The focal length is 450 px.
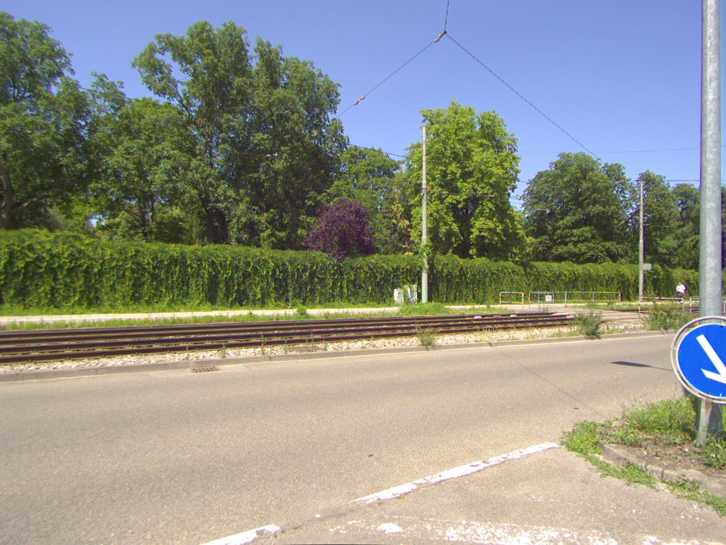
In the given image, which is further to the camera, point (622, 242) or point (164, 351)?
point (622, 242)

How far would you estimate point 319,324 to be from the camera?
49.8 ft

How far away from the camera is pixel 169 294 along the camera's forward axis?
63.6 ft

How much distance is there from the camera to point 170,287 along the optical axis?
19.4 m

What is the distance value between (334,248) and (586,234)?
3026cm

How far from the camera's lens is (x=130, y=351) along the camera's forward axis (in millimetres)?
9054

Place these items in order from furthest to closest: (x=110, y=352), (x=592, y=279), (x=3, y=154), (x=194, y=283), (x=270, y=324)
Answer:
(x=592, y=279) > (x=3, y=154) > (x=194, y=283) > (x=270, y=324) > (x=110, y=352)

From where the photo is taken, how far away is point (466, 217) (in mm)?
35961

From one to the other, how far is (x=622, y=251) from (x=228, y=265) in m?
39.7

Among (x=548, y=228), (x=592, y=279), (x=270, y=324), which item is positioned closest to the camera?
(x=270, y=324)

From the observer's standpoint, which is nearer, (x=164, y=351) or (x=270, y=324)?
(x=164, y=351)

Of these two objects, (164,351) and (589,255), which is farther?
(589,255)

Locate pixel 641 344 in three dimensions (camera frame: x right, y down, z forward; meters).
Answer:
(6.82, 1.69, 11.37)

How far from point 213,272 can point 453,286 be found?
15.6 meters

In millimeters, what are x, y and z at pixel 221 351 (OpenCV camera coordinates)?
(-2719, 1454, 8419)

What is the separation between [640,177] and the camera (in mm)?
42908

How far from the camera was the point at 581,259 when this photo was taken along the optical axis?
146 ft

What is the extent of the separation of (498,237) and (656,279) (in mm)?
20644

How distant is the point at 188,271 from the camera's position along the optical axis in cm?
1982

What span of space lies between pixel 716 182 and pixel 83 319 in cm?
7090

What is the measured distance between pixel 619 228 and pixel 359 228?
103 ft

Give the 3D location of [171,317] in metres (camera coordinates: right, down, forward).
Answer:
(-6.55, 1.48, 14.91)

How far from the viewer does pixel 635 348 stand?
1077cm
